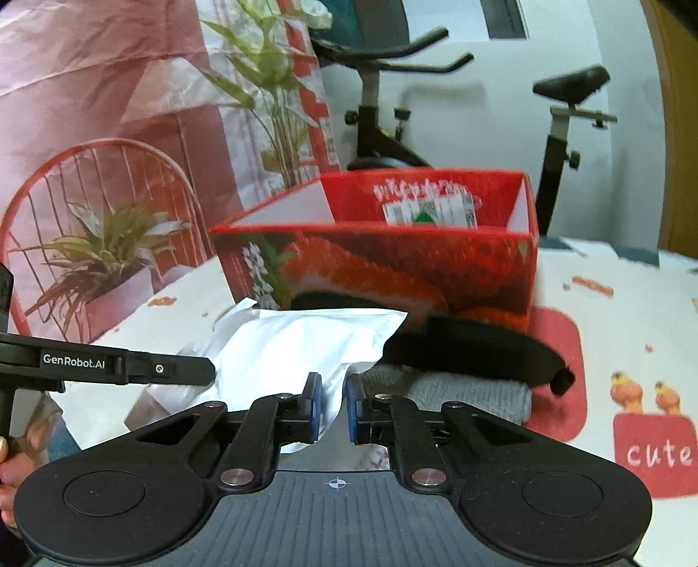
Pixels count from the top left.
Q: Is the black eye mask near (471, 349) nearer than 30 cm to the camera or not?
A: yep
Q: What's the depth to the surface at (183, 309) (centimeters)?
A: about 46.9 cm
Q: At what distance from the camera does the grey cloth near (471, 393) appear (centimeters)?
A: about 18.7 cm
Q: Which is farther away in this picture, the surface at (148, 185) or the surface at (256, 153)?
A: the surface at (256, 153)
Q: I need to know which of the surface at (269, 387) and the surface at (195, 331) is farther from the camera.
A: the surface at (195, 331)
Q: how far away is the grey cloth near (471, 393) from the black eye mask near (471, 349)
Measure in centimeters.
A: about 2.9 cm
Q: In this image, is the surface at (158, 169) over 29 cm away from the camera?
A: yep
